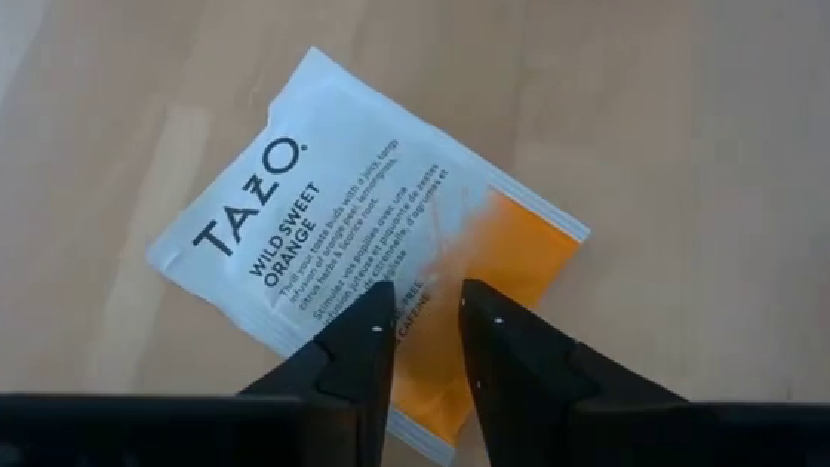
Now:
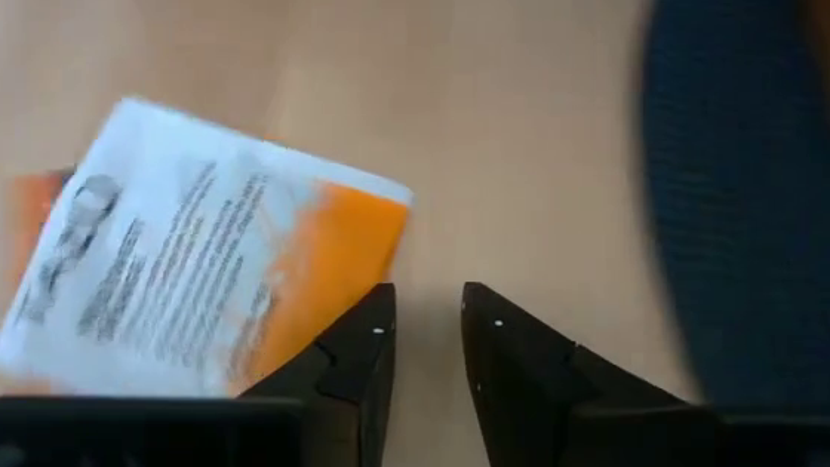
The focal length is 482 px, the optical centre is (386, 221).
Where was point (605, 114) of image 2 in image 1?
out of view
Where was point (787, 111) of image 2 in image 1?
out of view
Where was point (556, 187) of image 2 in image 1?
out of view
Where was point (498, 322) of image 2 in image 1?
on the gripper
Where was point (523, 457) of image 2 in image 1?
on the gripper
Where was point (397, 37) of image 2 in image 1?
[618, 311]
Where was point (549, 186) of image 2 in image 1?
out of view
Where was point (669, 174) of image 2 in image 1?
out of view
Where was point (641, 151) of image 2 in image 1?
out of view
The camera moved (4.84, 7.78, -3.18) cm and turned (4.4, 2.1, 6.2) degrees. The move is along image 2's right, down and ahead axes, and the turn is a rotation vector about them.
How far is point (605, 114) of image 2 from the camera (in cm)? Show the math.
Match in image 1: out of view, so can't triangulate
Estimated depth ~ 13.3 cm
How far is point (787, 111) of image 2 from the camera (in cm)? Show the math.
Match in image 1: out of view, so can't triangulate
Estimated depth ~ 13.1 cm
